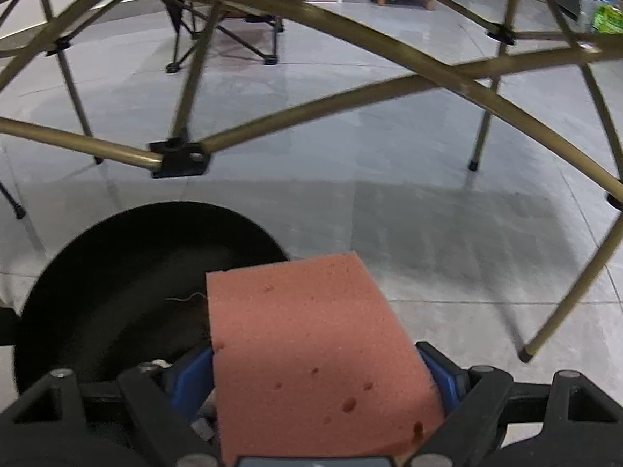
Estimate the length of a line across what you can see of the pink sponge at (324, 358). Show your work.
Physical size ≈ 6.5 cm
Edges: (213, 368), (417, 350)
Size in pixels = √((417 - 213)² + (368 - 350)²) = 205 px
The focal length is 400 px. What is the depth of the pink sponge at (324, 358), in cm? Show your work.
Distance = focal length × physical size / size in pixels = 400 × 6.5 / 205 = 12.7 cm
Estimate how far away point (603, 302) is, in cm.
56.5
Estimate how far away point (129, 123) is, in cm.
90.5
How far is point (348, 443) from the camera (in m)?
0.097
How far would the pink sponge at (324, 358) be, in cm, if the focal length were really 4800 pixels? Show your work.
Distance = focal length × physical size / size in pixels = 4800 × 6.5 / 205 = 152.2 cm
